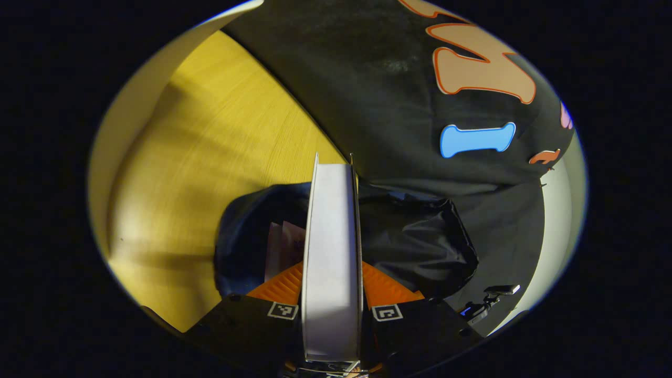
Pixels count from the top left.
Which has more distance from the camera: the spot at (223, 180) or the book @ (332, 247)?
The spot at (223, 180).
